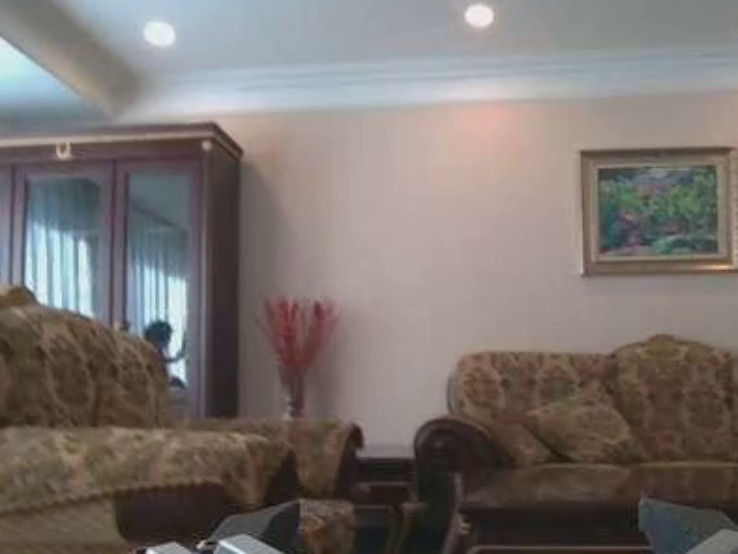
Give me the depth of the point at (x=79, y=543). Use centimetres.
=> Close to 144.1 cm.
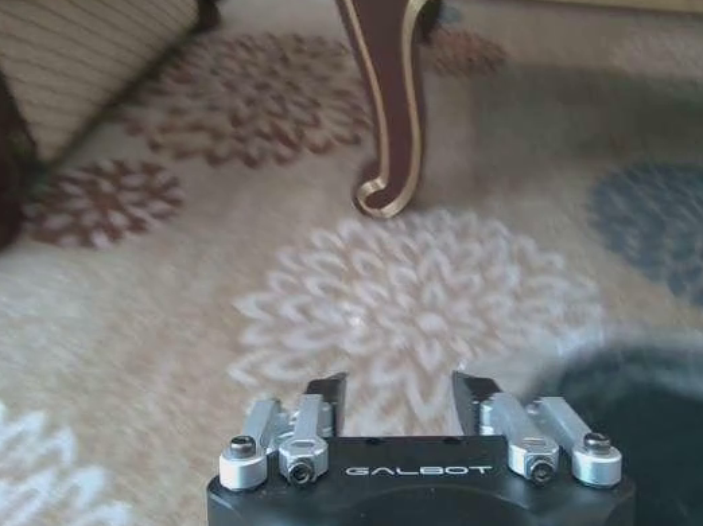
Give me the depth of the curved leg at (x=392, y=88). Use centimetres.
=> Close to 63.2 cm.
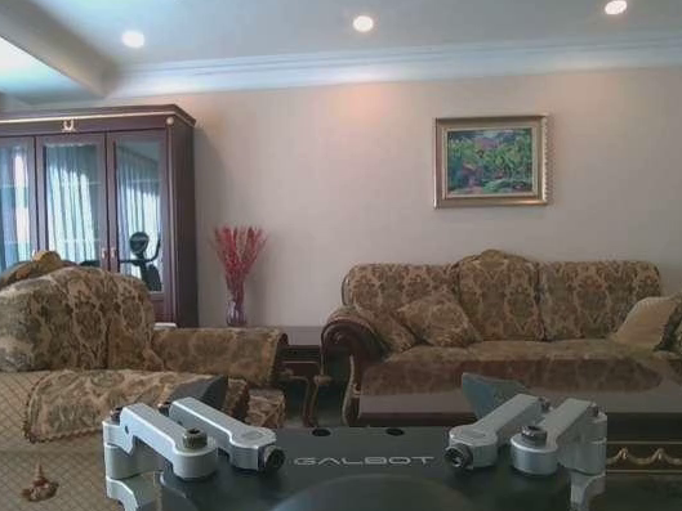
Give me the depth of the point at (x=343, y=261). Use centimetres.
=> Close to 373.1 cm.
